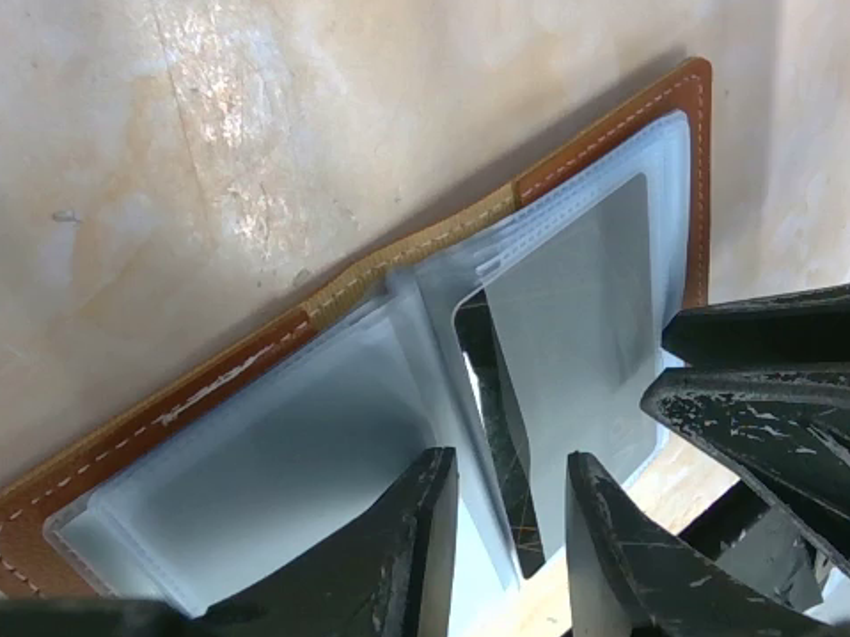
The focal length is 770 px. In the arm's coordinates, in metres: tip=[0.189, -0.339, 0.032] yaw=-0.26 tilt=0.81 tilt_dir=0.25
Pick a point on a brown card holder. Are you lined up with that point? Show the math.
Brown card holder: pixel (7, 550)
Where the gripper would land if lowered straight down: (471, 451)
Offset right in the image ≈ -0.079 m
Offset up in the image ≈ 0.016 m, ignoring height (the point only appears below the landing spot because of the viewpoint)
Image right, in the arm's axes = (cos(yaw), sin(yaw)) = (cos(-0.26), sin(-0.26)) = (0.966, -0.257)
Image up, in the arm's axes = (-sin(yaw), cos(yaw)) = (0.257, 0.966)
Move = offset right * image right + offset up * image up = -0.079 * (0.966, -0.257) + 0.016 * (0.257, 0.966) = (-0.072, 0.036) m
Goal = tip + move = (0.189, -0.339) + (-0.072, 0.036) = (0.117, -0.303) m
Length of the move = sqrt((-0.072)^2 + 0.036^2) = 0.080 m
Lined up (within 0.02 m)? 0.080 >= 0.02, so no
